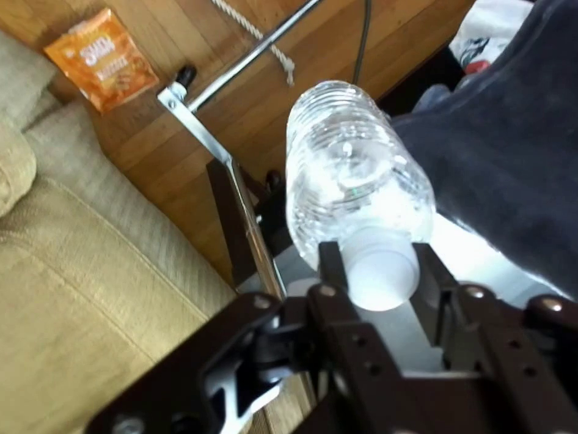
Does the orange packet surpass 80 mm in width? Reply YES or NO. Answer: YES
distance from camera to the orange packet? Tell me briefly. Answer: Close to 829 mm.
depth from camera for the tan cushioned seat
Tell me briefly. Answer: Depth: 522 mm.
